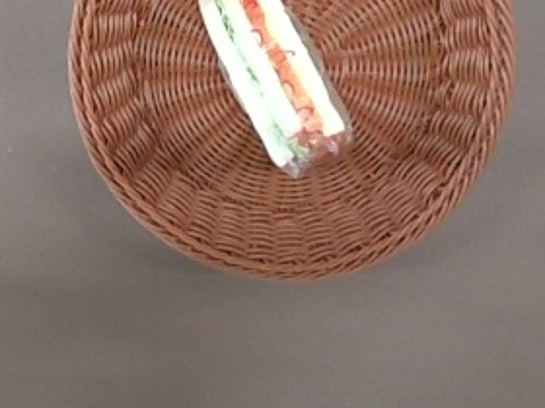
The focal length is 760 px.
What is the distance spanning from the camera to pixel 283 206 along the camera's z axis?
568 millimetres

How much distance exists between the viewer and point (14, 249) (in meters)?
0.59

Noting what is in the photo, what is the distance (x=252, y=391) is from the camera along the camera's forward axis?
2.063 feet

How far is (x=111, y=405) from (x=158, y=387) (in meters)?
0.04

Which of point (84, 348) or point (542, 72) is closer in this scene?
point (542, 72)

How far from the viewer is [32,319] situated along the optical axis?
2.008 ft

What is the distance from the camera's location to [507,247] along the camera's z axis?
0.59 m

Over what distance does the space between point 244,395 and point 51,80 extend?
0.978 feet

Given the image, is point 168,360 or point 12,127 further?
point 168,360

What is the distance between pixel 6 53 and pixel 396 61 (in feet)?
0.93

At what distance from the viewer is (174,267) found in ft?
1.96

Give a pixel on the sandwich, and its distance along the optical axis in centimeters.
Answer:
(273, 65), 46.0 centimeters

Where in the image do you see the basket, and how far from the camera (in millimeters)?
(403, 148), 555 millimeters

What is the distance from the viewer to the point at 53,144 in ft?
1.86

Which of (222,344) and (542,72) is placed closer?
(542,72)

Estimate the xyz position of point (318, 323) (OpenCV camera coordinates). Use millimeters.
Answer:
(36, 97, 610)

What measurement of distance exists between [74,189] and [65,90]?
77 mm

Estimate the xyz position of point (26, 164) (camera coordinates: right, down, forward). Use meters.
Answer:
(-0.189, -0.030, 0.573)

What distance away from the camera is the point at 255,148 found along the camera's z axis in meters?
0.56
